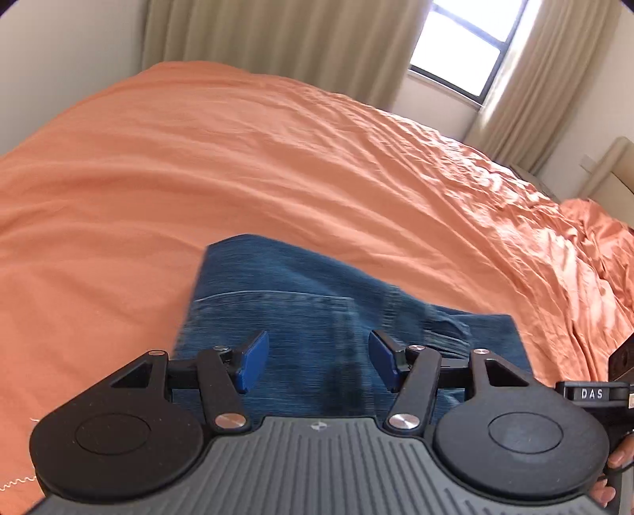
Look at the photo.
Distance (the spot at pixel (264, 222), the bed at (238, 159)):
13.3 cm.
the bed at (238, 159) depth estimate:
39.3 cm.
true distance the spot at pixel (275, 71) to the spot at pixel (421, 128):
75.9 cm.
farther one between the spot at pixel (275, 71) and the spot at pixel (329, 187):
The spot at pixel (275, 71).
range to the spot at pixel (90, 295):
19.7 cm.
viewer distance to the spot at pixel (421, 128):
86.6 cm.
the spot at pixel (272, 48) or the spot at pixel (264, 222) farther away:
The spot at pixel (272, 48).
